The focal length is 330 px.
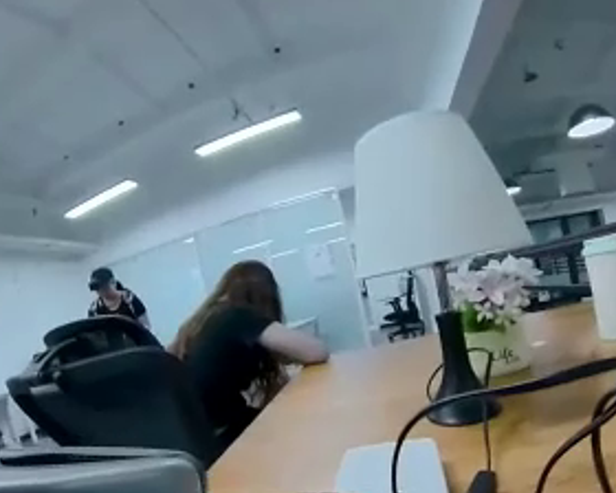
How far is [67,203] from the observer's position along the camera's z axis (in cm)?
527.5

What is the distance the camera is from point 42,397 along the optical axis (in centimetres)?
49.5

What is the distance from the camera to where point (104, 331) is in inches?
22.41

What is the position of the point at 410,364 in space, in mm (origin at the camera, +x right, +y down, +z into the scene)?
(224, 249, 668)

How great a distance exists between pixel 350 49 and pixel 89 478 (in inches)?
171.15

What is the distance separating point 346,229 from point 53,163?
422.7 centimetres

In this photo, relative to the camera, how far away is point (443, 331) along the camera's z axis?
378mm

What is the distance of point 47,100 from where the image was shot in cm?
311.9

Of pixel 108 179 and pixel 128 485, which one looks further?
pixel 108 179

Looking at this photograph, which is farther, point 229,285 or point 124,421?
point 229,285

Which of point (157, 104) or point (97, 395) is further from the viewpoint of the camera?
point (157, 104)

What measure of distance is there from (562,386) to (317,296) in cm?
402.8

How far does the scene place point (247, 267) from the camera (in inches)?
44.66

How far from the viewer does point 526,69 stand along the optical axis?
11.296ft

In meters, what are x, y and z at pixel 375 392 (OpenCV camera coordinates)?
(0.119, 0.253, 0.534)

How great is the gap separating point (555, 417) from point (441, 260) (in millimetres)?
224

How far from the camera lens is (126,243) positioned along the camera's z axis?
16.345 ft
